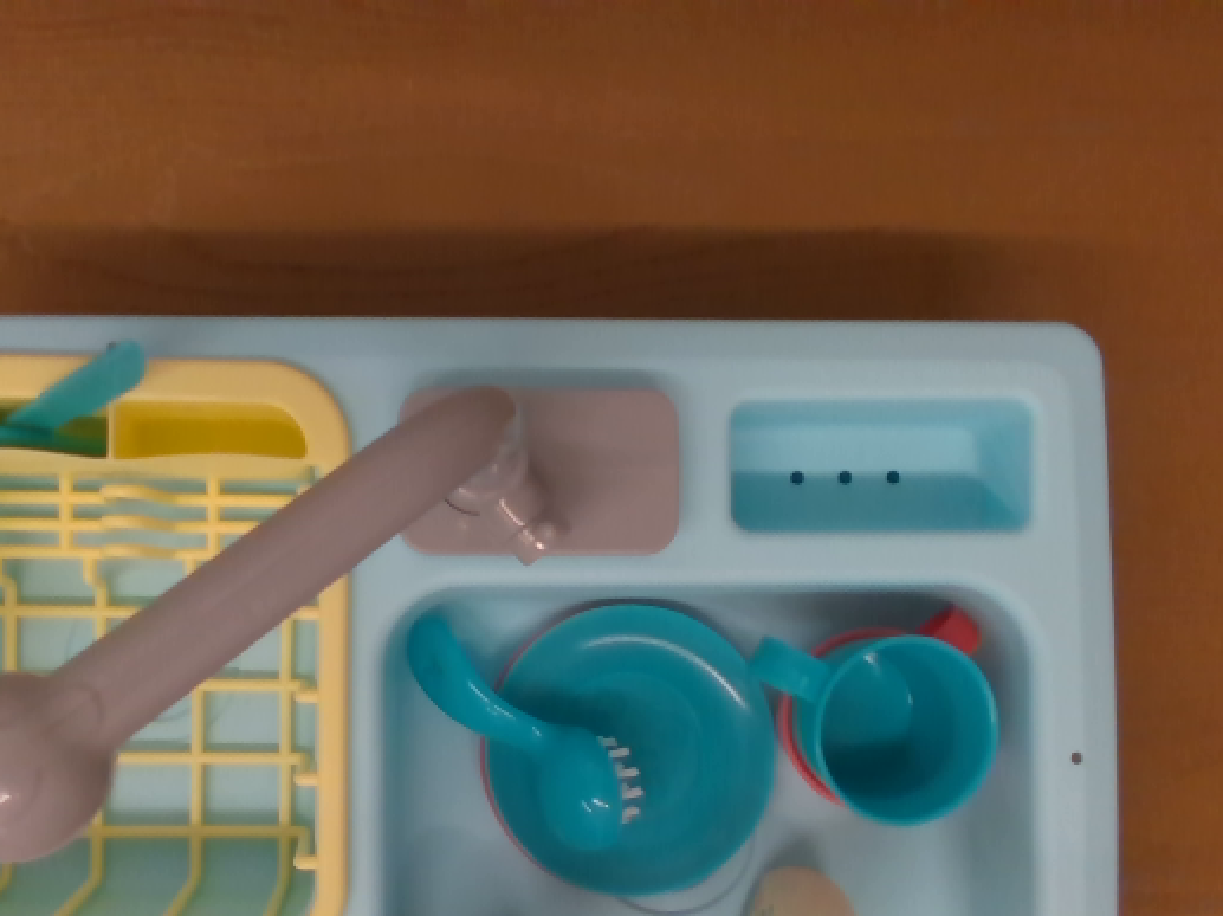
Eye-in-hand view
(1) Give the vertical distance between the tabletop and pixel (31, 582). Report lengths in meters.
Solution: 0.047
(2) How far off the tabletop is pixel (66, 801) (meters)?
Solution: 0.295
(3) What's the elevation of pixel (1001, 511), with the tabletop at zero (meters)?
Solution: 0.086
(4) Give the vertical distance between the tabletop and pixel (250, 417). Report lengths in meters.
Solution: 0.096
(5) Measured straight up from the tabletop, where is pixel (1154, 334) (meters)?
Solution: 0.000
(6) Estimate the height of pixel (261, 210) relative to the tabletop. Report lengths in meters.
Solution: 0.000
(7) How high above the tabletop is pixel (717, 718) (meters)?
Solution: 0.052
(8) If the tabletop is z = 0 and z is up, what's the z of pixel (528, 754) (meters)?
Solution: 0.062
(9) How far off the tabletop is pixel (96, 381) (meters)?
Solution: 0.124
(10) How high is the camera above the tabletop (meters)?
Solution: 0.543
